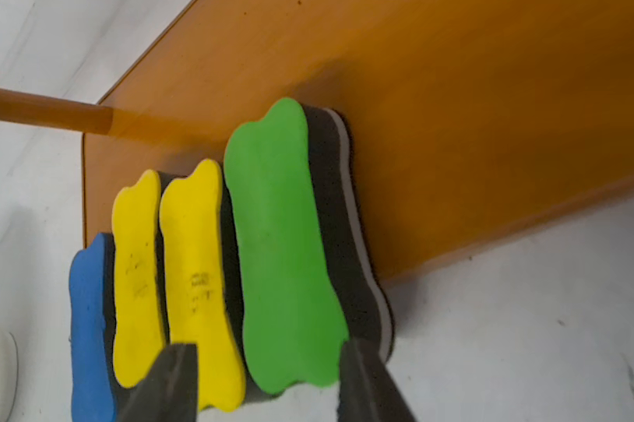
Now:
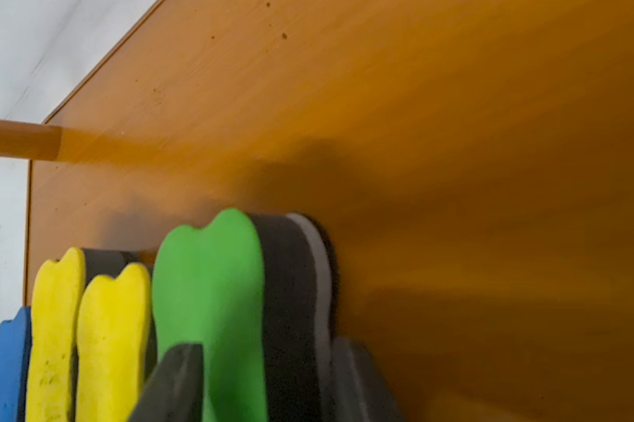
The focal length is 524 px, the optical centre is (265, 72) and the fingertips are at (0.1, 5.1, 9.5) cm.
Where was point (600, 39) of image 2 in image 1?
out of view
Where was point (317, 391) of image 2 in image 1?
[344, 203]
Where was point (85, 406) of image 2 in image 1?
[172, 266]
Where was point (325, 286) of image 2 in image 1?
[345, 144]
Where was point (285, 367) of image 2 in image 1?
[325, 188]
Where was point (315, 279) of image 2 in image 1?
[339, 140]
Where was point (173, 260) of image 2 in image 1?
[239, 145]
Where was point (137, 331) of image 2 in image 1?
[213, 200]
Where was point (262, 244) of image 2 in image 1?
[301, 114]
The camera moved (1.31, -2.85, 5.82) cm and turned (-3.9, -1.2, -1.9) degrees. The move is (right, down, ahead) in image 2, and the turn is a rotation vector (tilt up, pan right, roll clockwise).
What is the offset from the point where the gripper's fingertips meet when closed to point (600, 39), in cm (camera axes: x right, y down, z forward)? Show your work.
Same point in image 1: out of view, so can't triangulate
Depth by eye ≈ 7.9 cm
Right of the camera = (x - centre x) * depth / focal length = (600 - 265) * 7.9 / 524 = 5.1 cm
Down from the camera = (y - centre y) * depth / focal length = (39 - 72) * 7.9 / 524 = -0.5 cm
From the fingertips = (right, down, depth) - fingertips = (5.1, -0.5, 7.9) - (0.1, 5.1, 9.5) = (5.0, -5.6, -1.6) cm
Between the fingers? no
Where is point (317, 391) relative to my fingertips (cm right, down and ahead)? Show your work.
Same point in image 1: (344, 203)
Lens distortion: small
With the camera's turn undone = (344, 203) rotated by (3.9, 1.2, 1.9) degrees = (350, 169)
Parallax in y = 169 - 391 = -222 px
Pixels from centre = 169 - 72 = 97 px
Depth = (focal length * move down - pixels from centre * move ahead) / parallax = (524 * (-2.85) - 97 * 5.82) / (-222) = (-1493.4 - 564.54) / (-222) = -2057.94 / (-222) = 9.3 cm
Right of the camera ≈ 0.9 cm
Down from the camera ≈ 5.3 cm
From the fingertips = (right, down, depth) - fingertips = (0.9, 5.3, 9.3) - (0.1, 5.1, 9.5) = (0.8, 0.2, -0.2) cm
Between the fingers? yes
